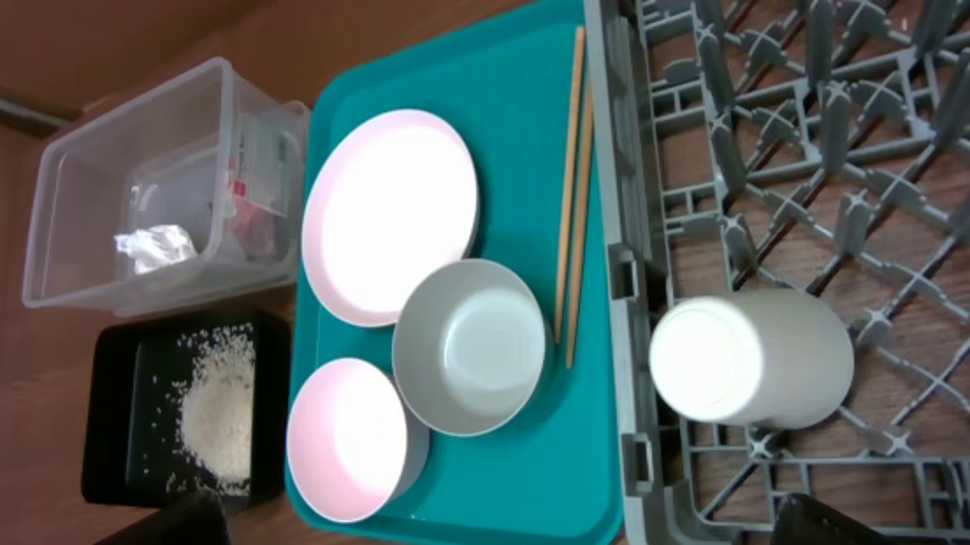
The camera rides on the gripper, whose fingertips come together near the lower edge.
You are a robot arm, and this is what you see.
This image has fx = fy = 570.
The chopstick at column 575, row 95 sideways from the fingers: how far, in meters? Roughly 0.055 meters right for the chopstick at column 575, row 95.
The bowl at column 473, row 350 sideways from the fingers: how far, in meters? Roughly 0.020 meters left for the bowl at column 473, row 350.
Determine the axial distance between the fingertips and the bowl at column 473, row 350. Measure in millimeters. Approx. 309 millimeters.
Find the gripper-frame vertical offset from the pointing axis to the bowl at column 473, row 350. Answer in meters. Shift 0.133 meters down.
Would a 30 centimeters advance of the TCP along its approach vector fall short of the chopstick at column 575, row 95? Yes.
